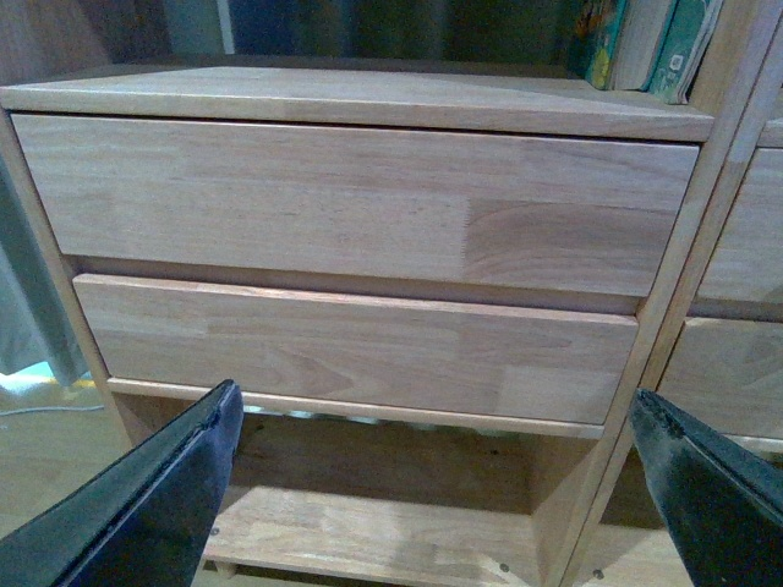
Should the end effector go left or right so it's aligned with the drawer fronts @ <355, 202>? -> Left, that's it.
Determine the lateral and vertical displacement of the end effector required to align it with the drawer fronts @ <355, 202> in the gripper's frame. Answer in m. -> It's 0.038 metres left and 0.065 metres down.
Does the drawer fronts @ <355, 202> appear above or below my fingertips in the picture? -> In the picture, the drawer fronts @ <355, 202> is above the fingertips.
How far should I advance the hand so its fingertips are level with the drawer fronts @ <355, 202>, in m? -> 0.319 metres forward.
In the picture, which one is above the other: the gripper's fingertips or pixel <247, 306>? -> In the picture, pixel <247, 306> is above the gripper's fingertips.
